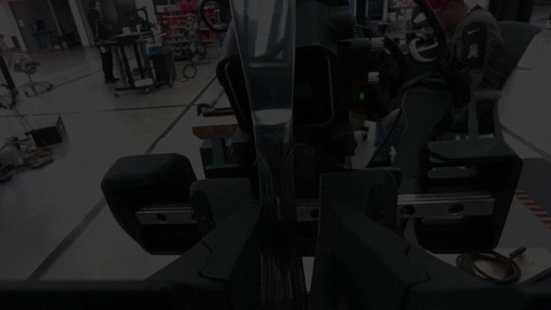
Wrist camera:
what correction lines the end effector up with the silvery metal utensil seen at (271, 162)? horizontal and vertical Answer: 11mm to the left and 20mm up, then it's aligned.
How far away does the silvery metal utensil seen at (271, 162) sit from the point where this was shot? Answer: Its depth is about 106mm.
